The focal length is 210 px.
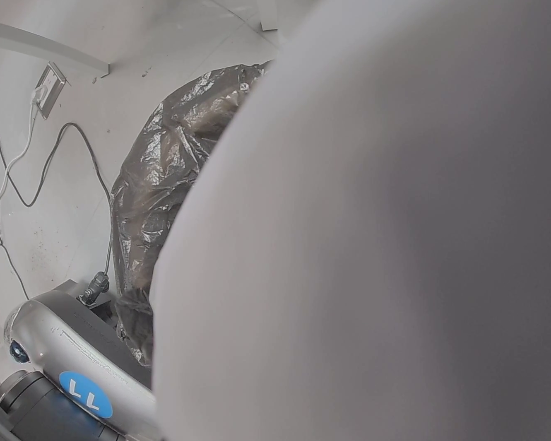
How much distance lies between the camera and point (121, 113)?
32.7 cm

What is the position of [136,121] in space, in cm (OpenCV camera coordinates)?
(-25.4, -18.7, 33.1)

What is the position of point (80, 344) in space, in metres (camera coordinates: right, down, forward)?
(-0.267, 0.171, 0.197)

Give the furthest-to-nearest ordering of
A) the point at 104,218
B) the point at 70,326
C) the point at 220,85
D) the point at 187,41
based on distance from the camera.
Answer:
the point at 104,218 > the point at 187,41 > the point at 70,326 > the point at 220,85

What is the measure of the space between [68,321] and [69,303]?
4.2 centimetres

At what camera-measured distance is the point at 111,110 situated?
12.77 inches

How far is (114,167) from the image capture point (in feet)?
1.158

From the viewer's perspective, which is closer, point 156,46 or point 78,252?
point 156,46

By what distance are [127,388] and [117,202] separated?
0.277m

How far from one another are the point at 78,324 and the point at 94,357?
0.061 m

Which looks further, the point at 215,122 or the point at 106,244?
the point at 106,244

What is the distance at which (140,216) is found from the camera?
111 mm

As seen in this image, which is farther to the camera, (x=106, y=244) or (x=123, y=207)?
(x=106, y=244)

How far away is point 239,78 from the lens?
3.88 inches

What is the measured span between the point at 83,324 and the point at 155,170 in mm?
311

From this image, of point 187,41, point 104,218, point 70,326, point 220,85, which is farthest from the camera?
point 104,218

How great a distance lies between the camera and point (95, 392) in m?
0.184

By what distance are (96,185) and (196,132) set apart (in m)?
0.426

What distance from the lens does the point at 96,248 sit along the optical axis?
401mm

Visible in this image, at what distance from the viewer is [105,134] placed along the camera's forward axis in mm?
336

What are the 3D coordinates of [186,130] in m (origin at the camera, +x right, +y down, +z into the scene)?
(-0.046, -0.048, 0.103)

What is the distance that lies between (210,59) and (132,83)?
0.159 meters

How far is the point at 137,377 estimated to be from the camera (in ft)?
0.703
